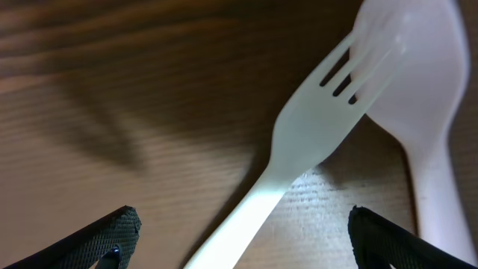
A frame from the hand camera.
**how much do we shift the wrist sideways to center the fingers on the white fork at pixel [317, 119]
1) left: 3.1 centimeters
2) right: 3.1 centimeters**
2

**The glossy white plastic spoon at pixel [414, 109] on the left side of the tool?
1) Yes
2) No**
2

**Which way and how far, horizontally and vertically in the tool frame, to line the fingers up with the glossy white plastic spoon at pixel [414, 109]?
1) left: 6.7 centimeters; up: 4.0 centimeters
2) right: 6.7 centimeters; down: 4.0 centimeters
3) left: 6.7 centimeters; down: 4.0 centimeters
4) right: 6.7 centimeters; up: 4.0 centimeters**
4

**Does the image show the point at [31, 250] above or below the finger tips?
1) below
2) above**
1

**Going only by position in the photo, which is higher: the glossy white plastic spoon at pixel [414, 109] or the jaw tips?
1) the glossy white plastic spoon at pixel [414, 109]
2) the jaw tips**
1

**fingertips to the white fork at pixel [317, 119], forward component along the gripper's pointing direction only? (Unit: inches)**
0.7 inches

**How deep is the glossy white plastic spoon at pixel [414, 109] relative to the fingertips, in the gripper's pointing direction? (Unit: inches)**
0.6 inches

